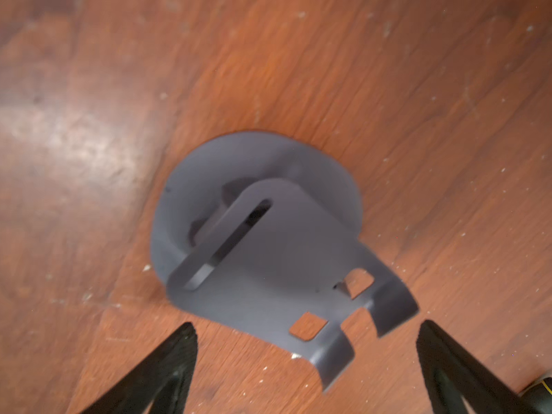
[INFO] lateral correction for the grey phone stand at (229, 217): 2.6 cm to the left
